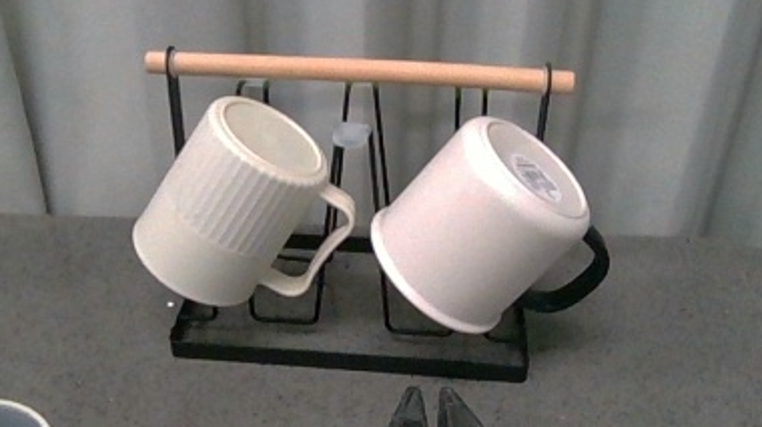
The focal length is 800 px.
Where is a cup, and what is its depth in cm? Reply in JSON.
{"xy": [247, 177], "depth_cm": 41.5}
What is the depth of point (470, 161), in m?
0.408
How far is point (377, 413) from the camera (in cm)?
47.1
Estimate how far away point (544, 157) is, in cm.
44.9
